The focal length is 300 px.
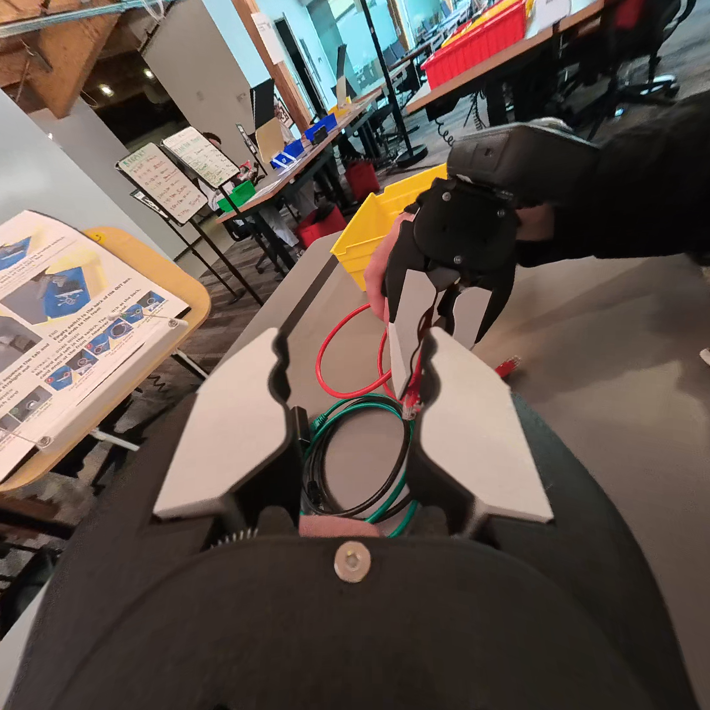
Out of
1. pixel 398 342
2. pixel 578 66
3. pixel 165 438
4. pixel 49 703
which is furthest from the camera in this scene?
pixel 578 66

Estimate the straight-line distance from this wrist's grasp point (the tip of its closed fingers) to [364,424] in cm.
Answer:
24.6

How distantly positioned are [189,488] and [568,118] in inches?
117.21

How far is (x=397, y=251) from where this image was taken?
21.1 cm

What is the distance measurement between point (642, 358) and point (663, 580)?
0.174 meters

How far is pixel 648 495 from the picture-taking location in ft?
0.686

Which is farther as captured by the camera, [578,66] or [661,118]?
[578,66]

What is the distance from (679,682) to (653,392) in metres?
0.291

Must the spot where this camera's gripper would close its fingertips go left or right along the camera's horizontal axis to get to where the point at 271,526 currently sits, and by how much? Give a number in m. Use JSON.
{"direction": "left", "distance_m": 0.016}

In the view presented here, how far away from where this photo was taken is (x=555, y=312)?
13.49 inches

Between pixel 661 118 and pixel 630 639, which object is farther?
pixel 661 118

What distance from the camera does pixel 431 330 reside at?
4.72 inches

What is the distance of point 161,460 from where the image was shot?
0.229ft

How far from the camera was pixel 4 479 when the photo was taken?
13.02 inches

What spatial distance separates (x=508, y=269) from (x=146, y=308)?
0.461 m

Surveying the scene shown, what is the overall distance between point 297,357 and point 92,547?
490mm

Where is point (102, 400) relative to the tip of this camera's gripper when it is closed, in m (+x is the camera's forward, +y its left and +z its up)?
(0.227, 0.313, -0.067)

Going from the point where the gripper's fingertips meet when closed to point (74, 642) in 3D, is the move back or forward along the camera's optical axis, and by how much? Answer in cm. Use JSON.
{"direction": "back", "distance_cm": 9.9}

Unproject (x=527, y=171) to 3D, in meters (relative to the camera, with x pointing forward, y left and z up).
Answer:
(0.126, -0.073, 0.078)

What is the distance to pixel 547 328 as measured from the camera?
0.334 metres

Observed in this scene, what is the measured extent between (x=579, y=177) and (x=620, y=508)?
0.733ft

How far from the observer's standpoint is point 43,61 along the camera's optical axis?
4506mm

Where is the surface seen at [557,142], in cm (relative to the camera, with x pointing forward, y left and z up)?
(12.0, -8.2, 8.6)

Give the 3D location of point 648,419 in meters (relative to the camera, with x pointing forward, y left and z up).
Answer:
(0.237, -0.234, -0.051)

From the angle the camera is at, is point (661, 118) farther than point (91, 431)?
No

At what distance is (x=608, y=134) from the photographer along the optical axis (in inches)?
76.01

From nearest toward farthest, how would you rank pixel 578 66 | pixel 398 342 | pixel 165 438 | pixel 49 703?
1. pixel 49 703
2. pixel 165 438
3. pixel 398 342
4. pixel 578 66
